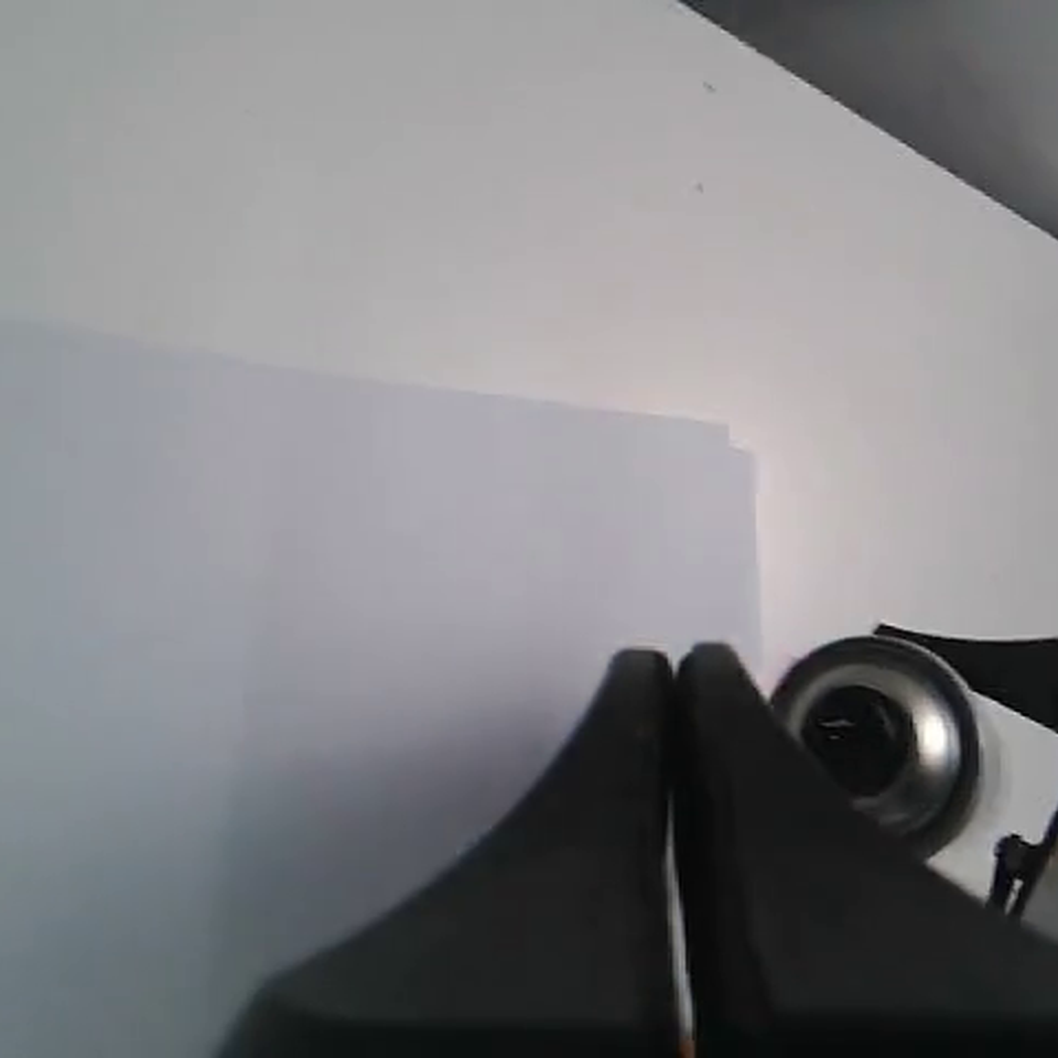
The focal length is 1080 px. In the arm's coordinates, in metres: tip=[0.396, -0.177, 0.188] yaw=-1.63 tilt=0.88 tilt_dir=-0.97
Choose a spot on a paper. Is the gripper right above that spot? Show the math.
Paper: pixel (294, 618)
Going straight down, the gripper lands at: (75, 688)
Error right in the image ≈ 0.057 m
Error up in the image ≈ 0.018 m
Image right, in the arm's axes = (cos(yaw), sin(yaw)) = (cos(-1.63), sin(-1.63)) = (-0.059, -0.998)
Image up, in the arm's axes = (-sin(yaw), cos(yaw)) = (0.998, -0.059)
Move = error right × image right + error up × image up = 0.057 × (-0.059, -0.998) + 0.018 × (0.998, -0.059) = (0.015, -0.058) m
New position = tip + move = (0.396, -0.177) + (0.015, -0.058) = (0.411, -0.235) m
Length of the move = √(0.015² + (-0.058)²) = 0.060 m
Lined up (within 0.02 m)? 0.060 ≥ 0.02, so no
